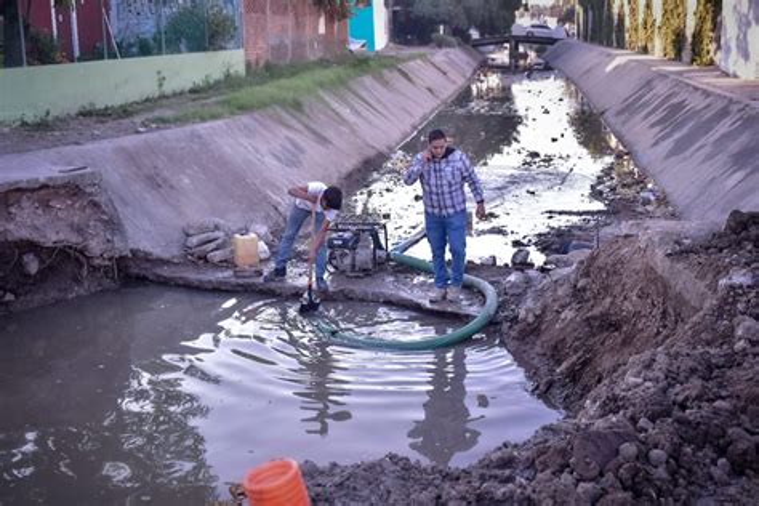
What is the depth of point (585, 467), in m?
5.236
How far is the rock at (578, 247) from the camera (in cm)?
1299.2
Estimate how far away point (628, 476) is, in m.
5.102
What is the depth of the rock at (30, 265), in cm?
1117.2
